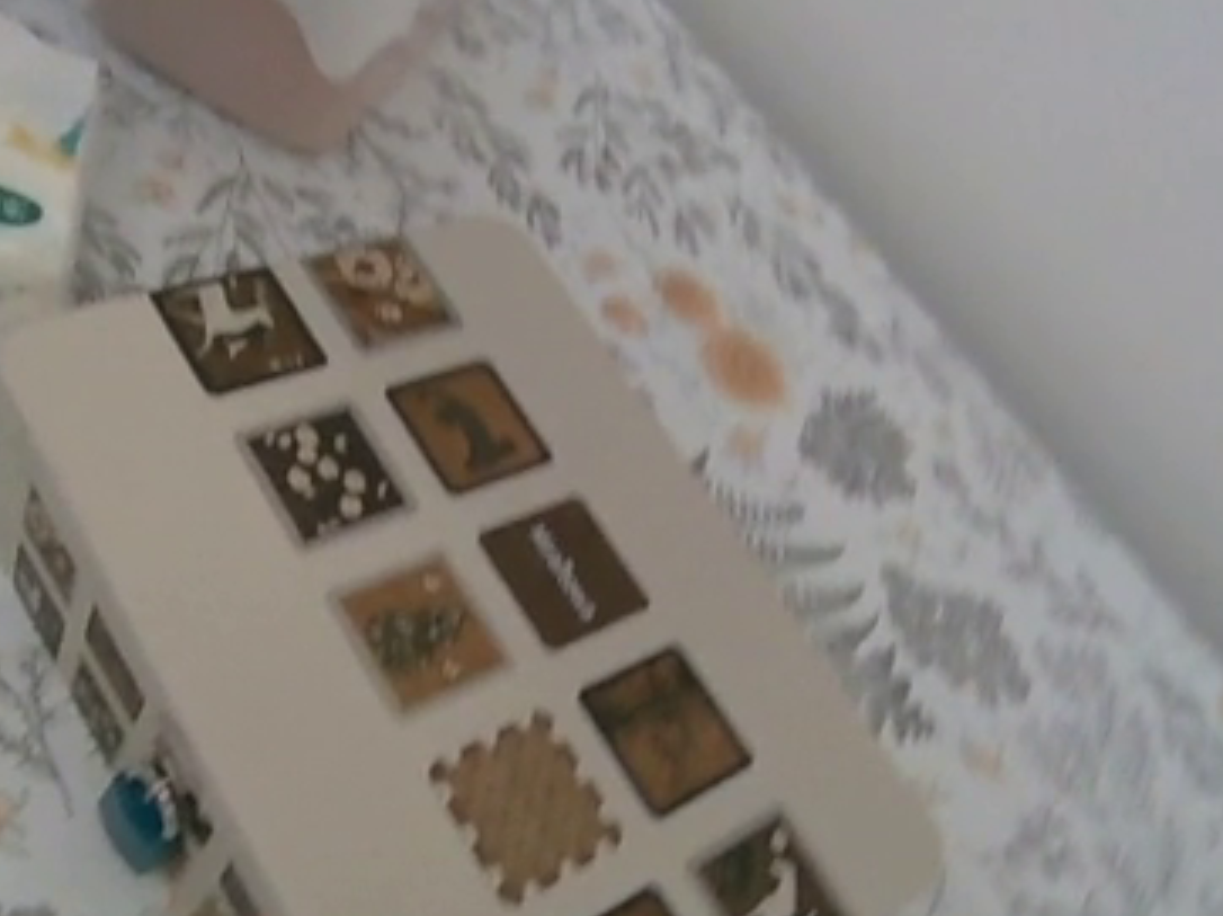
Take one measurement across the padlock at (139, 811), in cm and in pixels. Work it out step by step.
Real size ≈ 2.7 cm
Endpoints: (108, 780), (182, 854)
Apparent size = √((182 − 108)² + (854 − 780)²) = 105 px
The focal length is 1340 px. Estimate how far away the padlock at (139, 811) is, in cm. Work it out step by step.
Depth = focal length × real size ÷ apparent size = 1340 × 2.7 ÷ 105 = 34.5 cm
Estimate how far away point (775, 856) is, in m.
0.35
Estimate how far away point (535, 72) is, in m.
0.62
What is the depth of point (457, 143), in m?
0.58
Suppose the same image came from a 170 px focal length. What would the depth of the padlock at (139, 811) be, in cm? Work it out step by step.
Depth = focal length × real size ÷ apparent size = 170 × 2.7 ÷ 105 = 4.4 cm
